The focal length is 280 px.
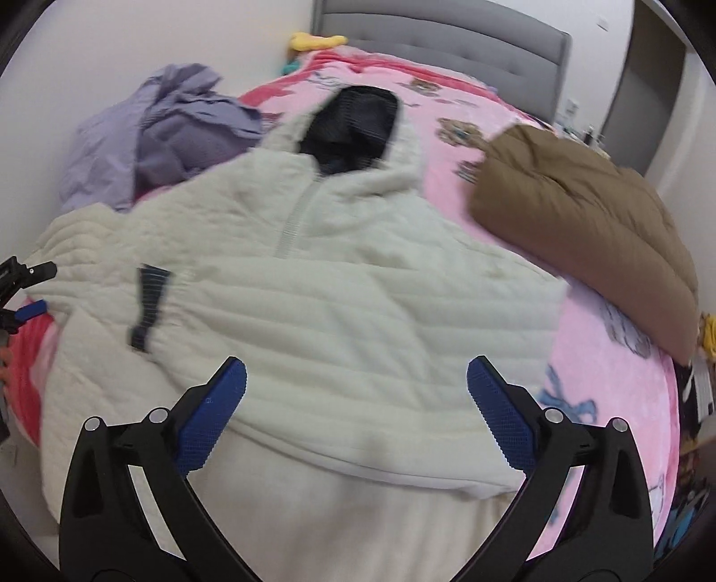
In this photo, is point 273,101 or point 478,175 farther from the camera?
point 273,101

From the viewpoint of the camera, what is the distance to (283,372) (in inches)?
8.15

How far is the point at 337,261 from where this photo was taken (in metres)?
0.249

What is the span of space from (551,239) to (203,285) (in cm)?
41.3

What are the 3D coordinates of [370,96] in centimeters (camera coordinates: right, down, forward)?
(2.0, -29.0, 35.2)

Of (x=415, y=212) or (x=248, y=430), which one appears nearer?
(x=248, y=430)

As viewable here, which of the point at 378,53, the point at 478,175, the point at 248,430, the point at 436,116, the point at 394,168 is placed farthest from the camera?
the point at 378,53

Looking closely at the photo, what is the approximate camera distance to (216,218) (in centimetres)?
25.8

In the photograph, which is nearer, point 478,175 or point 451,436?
point 451,436

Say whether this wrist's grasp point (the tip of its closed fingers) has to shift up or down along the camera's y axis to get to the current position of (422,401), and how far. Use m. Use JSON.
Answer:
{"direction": "down", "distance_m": 0.055}

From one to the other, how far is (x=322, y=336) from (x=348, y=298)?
0.129 feet

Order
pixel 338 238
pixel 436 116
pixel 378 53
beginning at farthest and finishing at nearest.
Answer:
pixel 378 53 > pixel 436 116 > pixel 338 238

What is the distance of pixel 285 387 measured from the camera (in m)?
0.201

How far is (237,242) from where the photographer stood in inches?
9.92

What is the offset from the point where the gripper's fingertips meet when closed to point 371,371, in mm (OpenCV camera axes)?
(10, 33, 84)

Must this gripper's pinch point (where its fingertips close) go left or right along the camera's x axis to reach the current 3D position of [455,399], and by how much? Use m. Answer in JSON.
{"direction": "right", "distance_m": 0.078}

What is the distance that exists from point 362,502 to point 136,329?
249mm

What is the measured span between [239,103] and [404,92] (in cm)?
64.4

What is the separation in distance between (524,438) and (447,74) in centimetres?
146.2

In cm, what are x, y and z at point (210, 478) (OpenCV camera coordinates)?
(-11.5, 15.0, 15.1)

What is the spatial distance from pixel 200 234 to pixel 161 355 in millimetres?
129

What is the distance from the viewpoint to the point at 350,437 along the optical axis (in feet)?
0.596

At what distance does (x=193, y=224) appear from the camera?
0.833 feet

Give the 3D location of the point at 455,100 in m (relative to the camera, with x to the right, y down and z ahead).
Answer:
(0.373, -0.706, 0.830)

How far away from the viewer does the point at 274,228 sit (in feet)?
0.871

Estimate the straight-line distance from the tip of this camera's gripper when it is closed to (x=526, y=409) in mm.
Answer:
80

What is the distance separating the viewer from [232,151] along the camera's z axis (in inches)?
17.34
